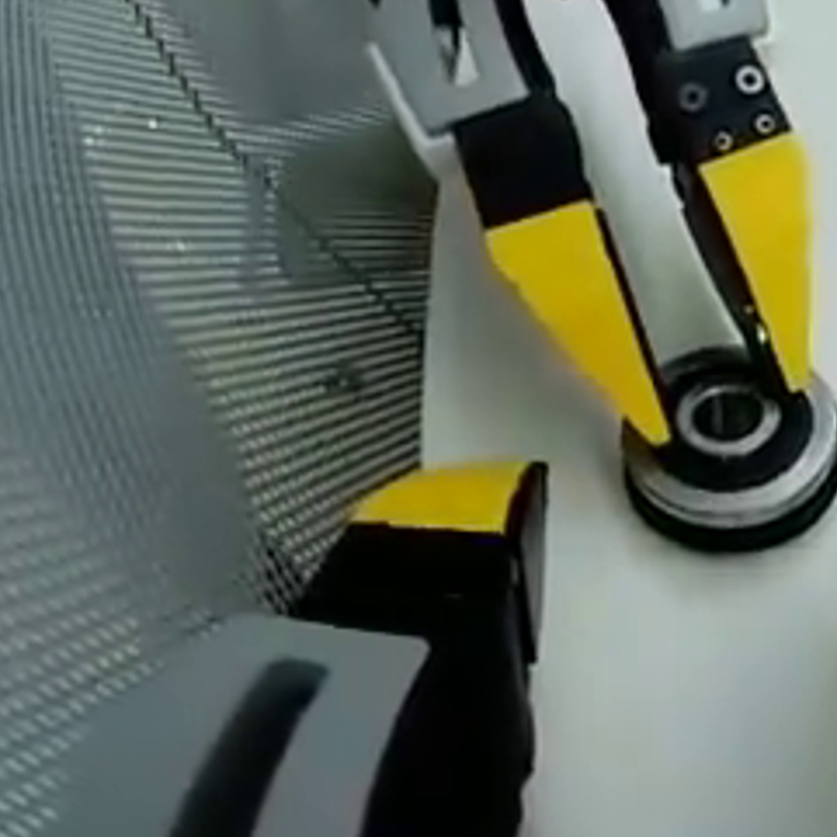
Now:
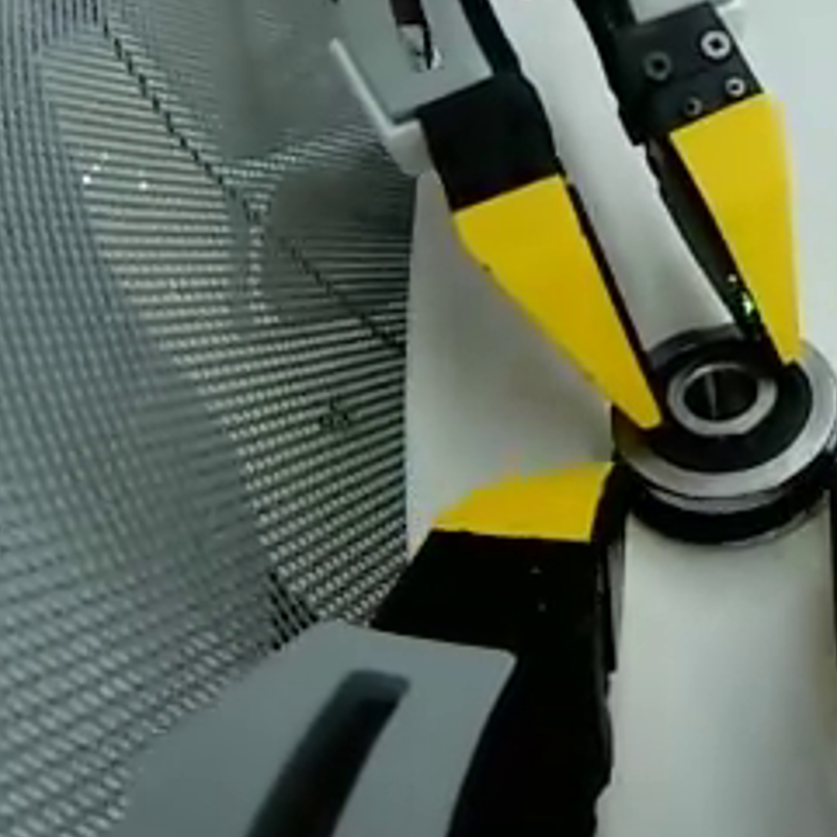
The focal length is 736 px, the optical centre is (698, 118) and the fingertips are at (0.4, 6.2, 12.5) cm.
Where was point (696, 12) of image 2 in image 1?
[732, 44]
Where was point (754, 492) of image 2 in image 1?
[753, 510]
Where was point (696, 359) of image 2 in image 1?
[706, 380]
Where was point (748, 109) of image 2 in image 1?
[776, 146]
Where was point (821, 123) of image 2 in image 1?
out of view
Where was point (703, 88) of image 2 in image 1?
[734, 123]
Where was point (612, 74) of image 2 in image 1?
[645, 94]
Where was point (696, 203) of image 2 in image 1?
[719, 234]
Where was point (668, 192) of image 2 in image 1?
[692, 216]
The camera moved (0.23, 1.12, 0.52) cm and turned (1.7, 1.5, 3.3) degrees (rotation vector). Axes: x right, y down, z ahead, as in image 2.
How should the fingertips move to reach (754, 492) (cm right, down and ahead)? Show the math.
Match in image 1: (753, 510)
Lens distortion: too large to triangulate
Estimated depth: about 10.7 cm
Right of the camera: about 0.9 cm
Down from the camera: about 6.0 cm
Offset = (right, down, depth) - fingertips = (0.9, 6.0, 10.7) - (0.4, 6.2, 12.5) = (0.5, -0.2, -1.8) cm
Is that point where the fingertips would close? yes
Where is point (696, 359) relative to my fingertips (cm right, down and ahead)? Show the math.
Match in image 1: (706, 380)
Lens distortion: too large to triangulate
Estimated depth: about 13.1 cm
Right of the camera: about 0.0 cm
Down from the camera: about 4.5 cm
Offset = (right, down, depth) - fingertips = (0.0, 4.5, 13.1) - (0.4, 6.2, 12.5) = (-0.4, -1.7, 0.6) cm
Is that point where the fingertips would close? maybe
